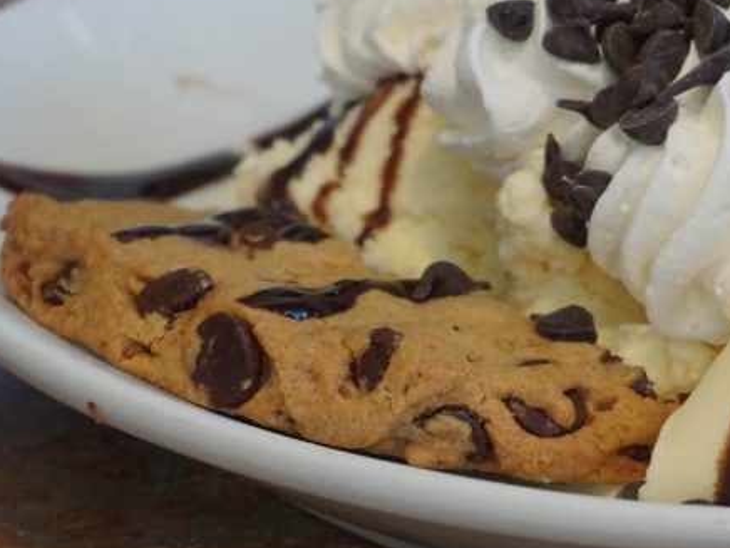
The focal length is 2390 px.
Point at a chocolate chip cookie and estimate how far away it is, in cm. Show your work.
Location: (329, 341)
Endpoints: (7, 245), (655, 436)
Apparent size = √((655 − 7)² + (436 − 245)²) = 676 px
Real size ≈ 9.9 cm
Distance = focal length × real size ÷ apparent size = 2390 × 9.9 ÷ 676 = 35.0 cm
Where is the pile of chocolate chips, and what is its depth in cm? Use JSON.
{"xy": [697, 19], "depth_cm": 36.5}
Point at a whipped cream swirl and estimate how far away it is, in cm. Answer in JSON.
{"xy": [700, 213], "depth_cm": 34.6}
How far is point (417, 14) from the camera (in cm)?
41.8
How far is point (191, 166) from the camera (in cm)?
47.7
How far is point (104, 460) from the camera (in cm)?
37.4
